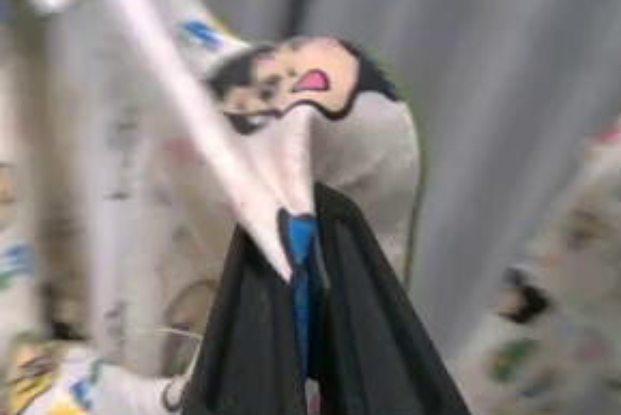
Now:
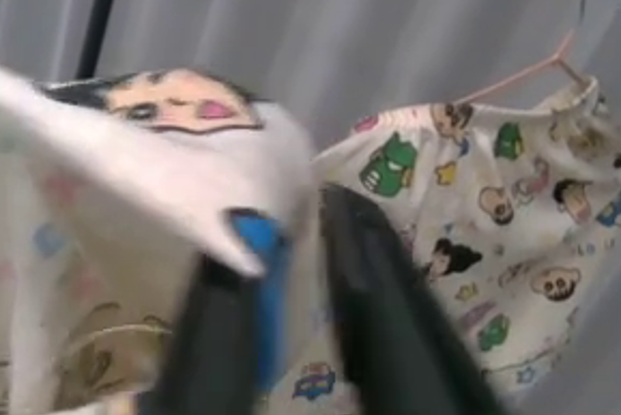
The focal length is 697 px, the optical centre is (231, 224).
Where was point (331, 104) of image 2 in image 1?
[522, 86]
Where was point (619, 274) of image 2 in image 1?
out of view
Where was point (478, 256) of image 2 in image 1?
out of view
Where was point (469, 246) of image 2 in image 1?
out of view
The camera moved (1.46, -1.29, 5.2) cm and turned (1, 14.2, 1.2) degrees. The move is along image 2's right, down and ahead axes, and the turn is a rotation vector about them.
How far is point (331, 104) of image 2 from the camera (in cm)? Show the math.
Match in image 1: (522, 86)
Lens distortion: small
Corrected for the turn = (522, 86) rotated by (-1, -14.2, -1.2) degrees = (332, 103)
Parallax in x = 332 - 331 = 1 px, too small to triangulate
Depth by eye ≈ 132.7 cm
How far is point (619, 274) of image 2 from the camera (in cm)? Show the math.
Match in image 1: out of view, so can't triangulate
Depth by eye ≈ 108.9 cm
